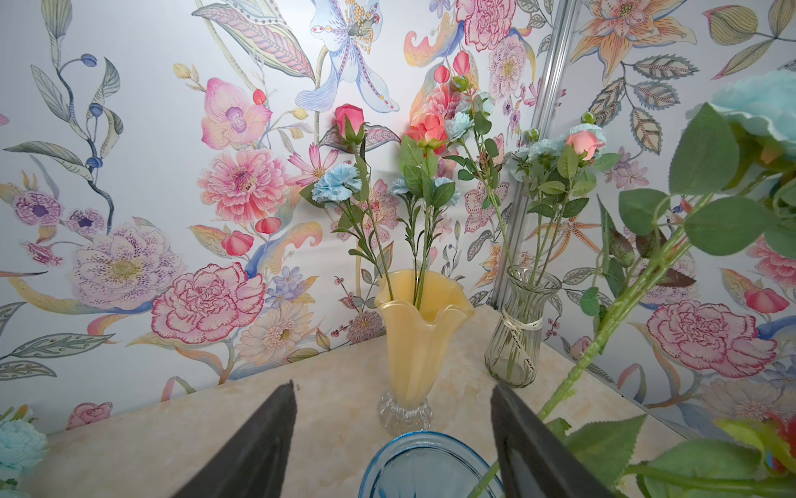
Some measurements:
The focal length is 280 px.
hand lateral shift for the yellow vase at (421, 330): 35 millimeters right
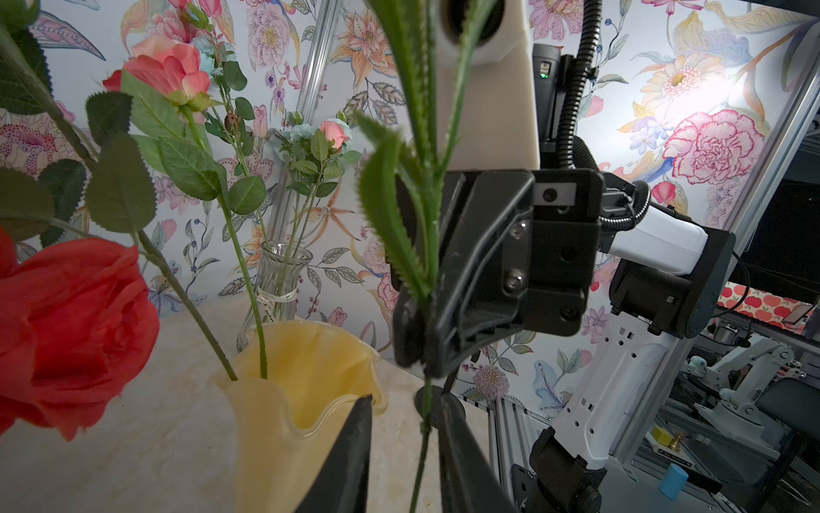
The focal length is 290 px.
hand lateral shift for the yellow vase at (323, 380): 92 millimeters left
